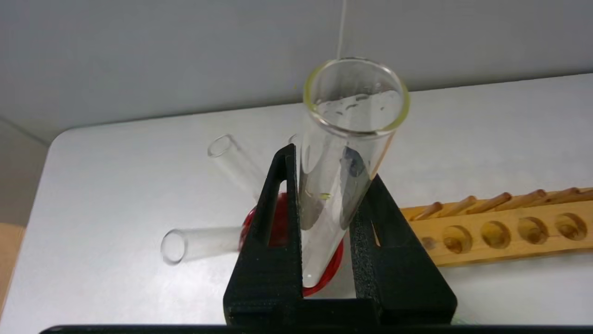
Looking at this photo, would you say the surface at (33, 236) is nearer to the camera than the surface at (25, 145)?
Yes.

Work out how far the surface at (392, 59) is from the camera's viewpoint. (Unit: centimeters)
Approximately 35.1 centimetres.

Which one is deeper in the image, the surface at (142, 255) or the surface at (30, 15)?
The surface at (142, 255).

